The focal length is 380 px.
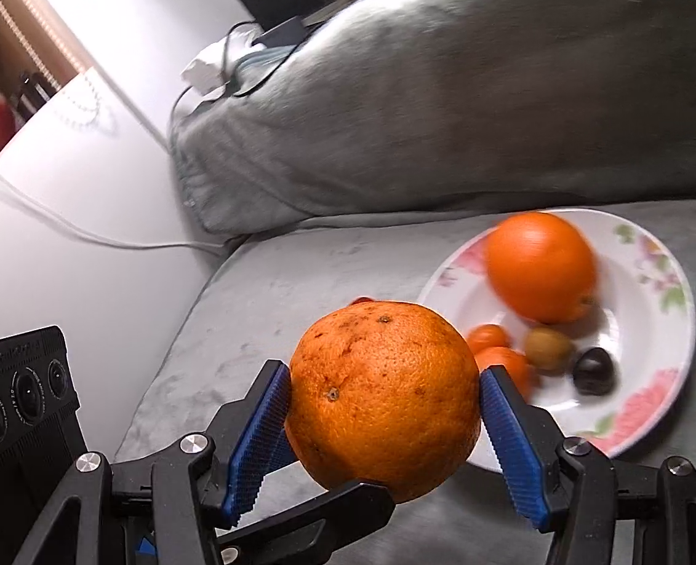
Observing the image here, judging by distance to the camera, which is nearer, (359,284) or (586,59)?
(586,59)

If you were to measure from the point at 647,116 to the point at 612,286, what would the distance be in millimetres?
122

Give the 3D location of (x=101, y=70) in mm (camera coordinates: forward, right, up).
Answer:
(415, -382, 313)

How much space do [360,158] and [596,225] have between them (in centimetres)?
21.1

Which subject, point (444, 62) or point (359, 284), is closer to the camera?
point (444, 62)

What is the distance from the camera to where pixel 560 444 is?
7.2 cm

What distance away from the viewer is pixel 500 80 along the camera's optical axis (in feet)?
0.70

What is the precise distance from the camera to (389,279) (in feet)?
1.12

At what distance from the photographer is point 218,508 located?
2.53 inches

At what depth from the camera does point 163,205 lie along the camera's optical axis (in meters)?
0.53

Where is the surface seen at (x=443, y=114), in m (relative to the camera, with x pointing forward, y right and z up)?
(0.256, 0.069, 0.125)

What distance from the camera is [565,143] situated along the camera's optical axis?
0.752 ft

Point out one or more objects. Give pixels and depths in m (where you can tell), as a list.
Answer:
- kiwi (548, 350): 0.187 m
- white cable (72, 229)
- floral white plate (668, 280): 0.157 m
- dark fruit (594, 372): 0.164 m

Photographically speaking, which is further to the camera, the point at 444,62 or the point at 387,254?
the point at 387,254

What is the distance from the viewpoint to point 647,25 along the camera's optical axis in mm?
130

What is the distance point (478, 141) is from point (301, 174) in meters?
0.21

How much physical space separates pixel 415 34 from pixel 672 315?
24.0cm

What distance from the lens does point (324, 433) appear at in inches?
4.20
